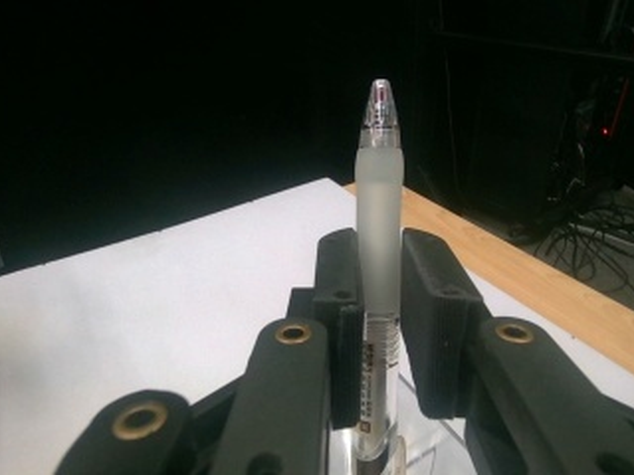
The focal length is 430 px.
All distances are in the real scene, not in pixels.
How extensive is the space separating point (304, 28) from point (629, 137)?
5.096 ft

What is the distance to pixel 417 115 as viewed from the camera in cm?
145.7

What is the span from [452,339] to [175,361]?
0.34 meters

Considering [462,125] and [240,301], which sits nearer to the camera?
[240,301]

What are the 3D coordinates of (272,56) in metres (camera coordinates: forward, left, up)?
(1.062, 0.109, 0.447)

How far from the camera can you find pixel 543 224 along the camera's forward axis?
66.86 inches

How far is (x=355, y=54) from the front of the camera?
4.028 ft

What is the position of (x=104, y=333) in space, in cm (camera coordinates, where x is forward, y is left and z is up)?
(39.7, 19.3, -8.7)

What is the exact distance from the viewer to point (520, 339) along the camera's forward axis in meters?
0.07

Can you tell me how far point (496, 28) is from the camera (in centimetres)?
143.5

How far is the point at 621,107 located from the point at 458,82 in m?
0.86

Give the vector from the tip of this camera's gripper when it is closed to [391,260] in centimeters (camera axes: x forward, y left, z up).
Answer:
(-2.3, -0.3, 0.2)

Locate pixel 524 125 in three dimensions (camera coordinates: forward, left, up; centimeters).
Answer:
(147.8, -72.6, 39.3)

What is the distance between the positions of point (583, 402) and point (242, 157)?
109.1 centimetres

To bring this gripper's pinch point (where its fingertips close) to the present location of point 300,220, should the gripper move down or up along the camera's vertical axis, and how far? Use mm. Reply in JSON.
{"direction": "up", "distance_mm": 28}

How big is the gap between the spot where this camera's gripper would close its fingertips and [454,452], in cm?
23.4

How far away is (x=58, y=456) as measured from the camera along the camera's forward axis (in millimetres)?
300

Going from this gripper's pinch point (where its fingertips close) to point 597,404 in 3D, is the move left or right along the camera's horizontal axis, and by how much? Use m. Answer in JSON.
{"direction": "right", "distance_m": 0.021}

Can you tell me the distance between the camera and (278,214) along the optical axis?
566 mm

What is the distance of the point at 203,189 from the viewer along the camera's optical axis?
41.51 inches

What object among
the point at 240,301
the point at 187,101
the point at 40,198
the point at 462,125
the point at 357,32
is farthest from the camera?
the point at 462,125

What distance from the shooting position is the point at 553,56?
1052mm

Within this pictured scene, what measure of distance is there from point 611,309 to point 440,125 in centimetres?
121.6

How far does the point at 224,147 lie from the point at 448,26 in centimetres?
89.6

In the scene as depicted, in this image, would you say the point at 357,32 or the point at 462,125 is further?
the point at 462,125

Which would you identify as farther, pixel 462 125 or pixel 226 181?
pixel 462 125

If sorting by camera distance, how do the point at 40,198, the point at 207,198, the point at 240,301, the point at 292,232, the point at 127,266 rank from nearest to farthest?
the point at 240,301 < the point at 127,266 < the point at 292,232 < the point at 40,198 < the point at 207,198
